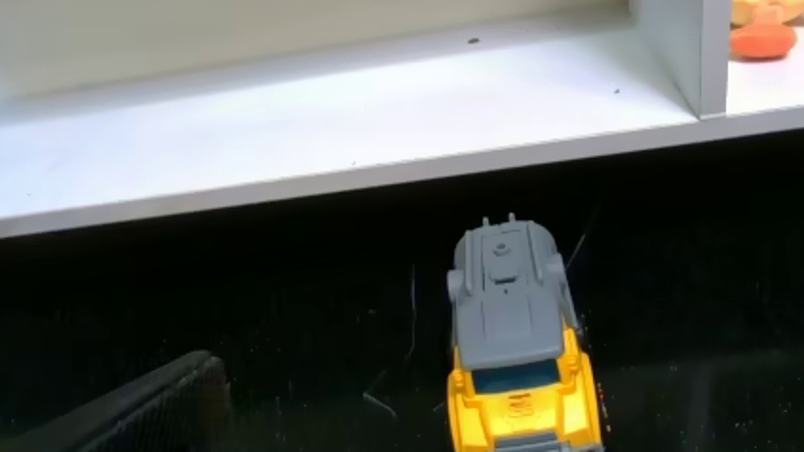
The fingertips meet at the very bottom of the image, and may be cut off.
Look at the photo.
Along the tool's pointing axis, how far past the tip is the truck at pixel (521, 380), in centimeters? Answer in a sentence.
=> The approach depth from the fingertips to the truck at pixel (521, 380) is about 10.7 cm.
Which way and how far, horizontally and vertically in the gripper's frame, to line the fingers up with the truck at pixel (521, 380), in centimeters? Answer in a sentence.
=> Move the gripper 1.0 cm to the right and 8.4 cm down.
